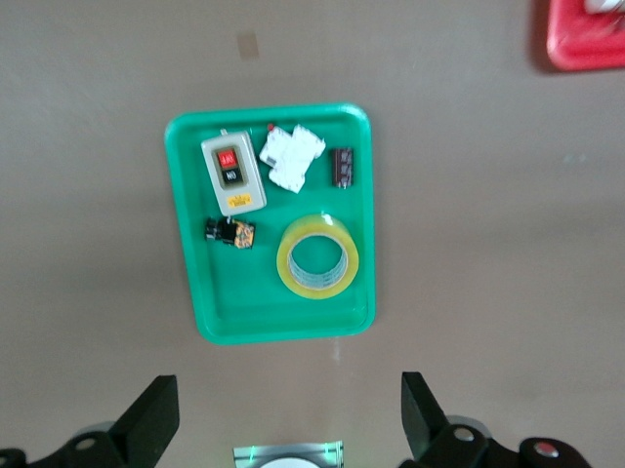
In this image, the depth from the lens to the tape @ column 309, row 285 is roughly 538 mm.
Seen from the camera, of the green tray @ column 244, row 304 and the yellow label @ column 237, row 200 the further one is the green tray.
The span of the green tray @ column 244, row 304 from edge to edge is 264 mm.
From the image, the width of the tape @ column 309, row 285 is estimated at 110 mm.
